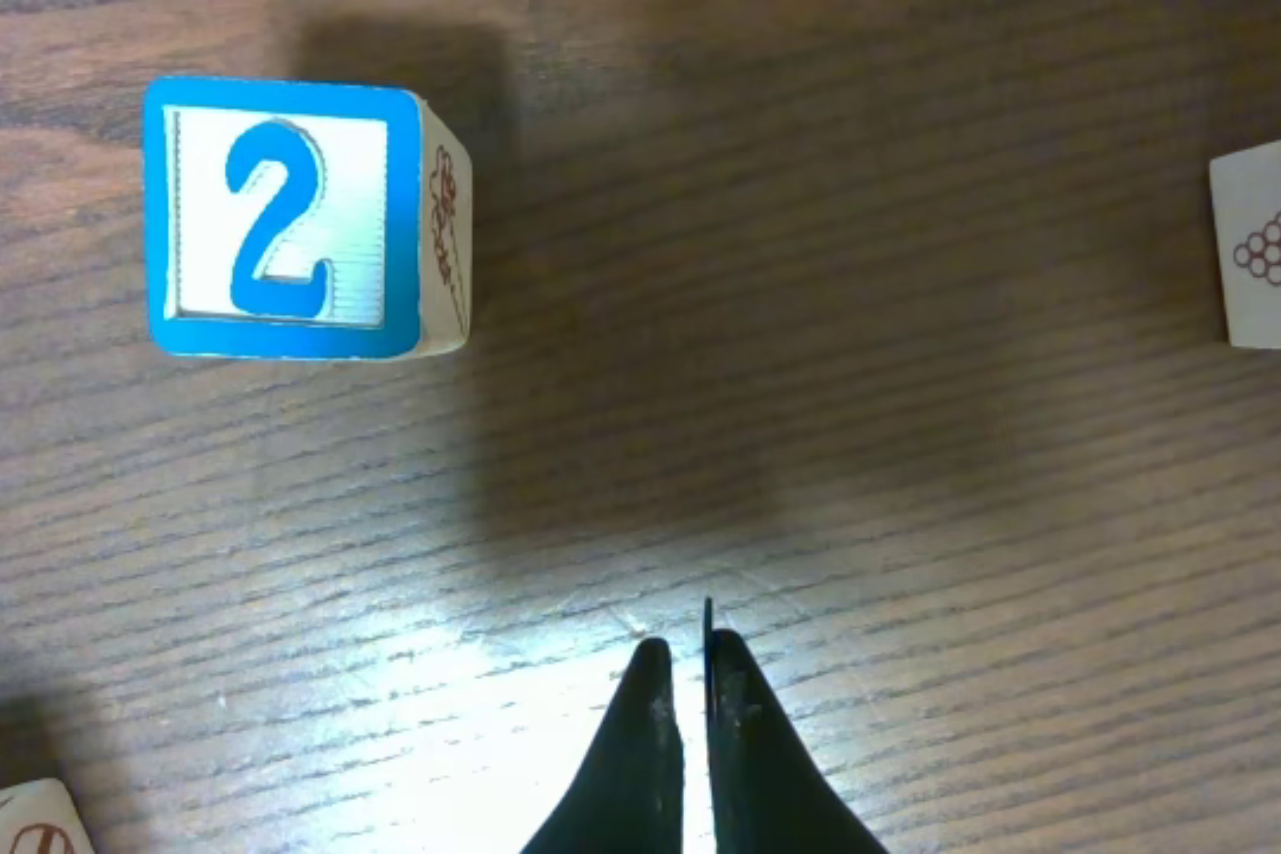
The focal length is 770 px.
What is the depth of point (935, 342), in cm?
12.1
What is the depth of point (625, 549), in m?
0.121
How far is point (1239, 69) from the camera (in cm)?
11.9
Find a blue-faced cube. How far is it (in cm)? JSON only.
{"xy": [304, 174], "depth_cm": 8.3}
